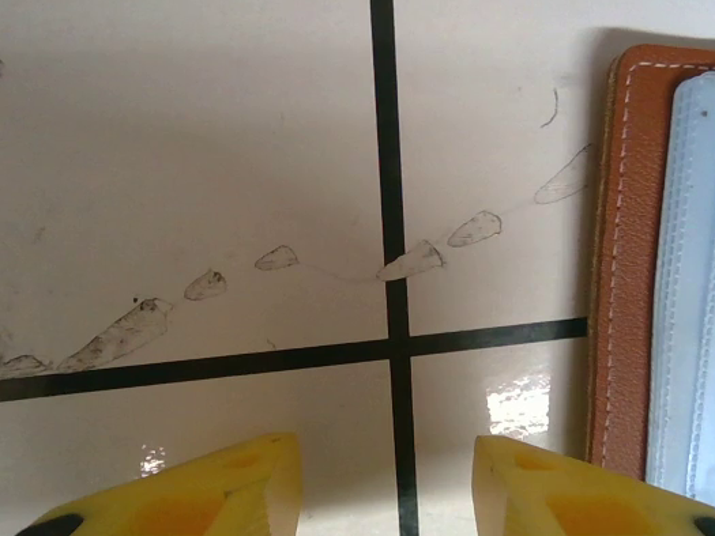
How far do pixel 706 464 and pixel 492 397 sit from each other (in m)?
0.049

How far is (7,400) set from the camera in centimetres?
9.4

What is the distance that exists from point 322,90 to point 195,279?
39 mm

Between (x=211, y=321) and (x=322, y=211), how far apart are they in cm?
2.7

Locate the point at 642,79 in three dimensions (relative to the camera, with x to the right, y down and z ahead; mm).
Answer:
(50, -33, 92)

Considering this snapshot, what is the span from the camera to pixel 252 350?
9.7 cm

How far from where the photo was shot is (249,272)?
94mm

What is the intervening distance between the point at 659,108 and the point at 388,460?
82 millimetres

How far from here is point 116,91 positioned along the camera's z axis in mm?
87

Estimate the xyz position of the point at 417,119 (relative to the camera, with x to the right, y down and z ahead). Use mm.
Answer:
(10, -26, 93)

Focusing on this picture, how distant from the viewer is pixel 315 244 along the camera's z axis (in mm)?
95

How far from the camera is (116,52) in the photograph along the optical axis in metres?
0.086

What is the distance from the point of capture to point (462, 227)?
0.319ft

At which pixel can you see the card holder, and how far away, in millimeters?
(623, 248), 97 millimeters

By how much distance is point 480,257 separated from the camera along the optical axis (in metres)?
0.099
